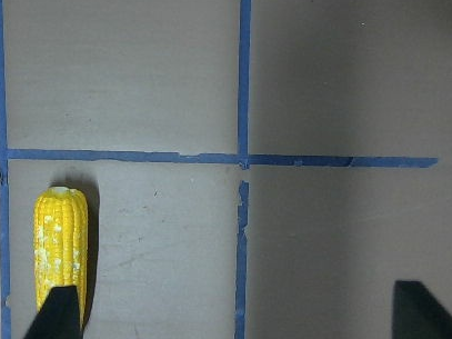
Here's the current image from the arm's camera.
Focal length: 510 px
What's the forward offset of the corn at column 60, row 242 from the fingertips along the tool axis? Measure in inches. approx. 11.8 in
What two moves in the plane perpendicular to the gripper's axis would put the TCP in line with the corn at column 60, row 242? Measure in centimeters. left 13.4 cm, down 9.7 cm
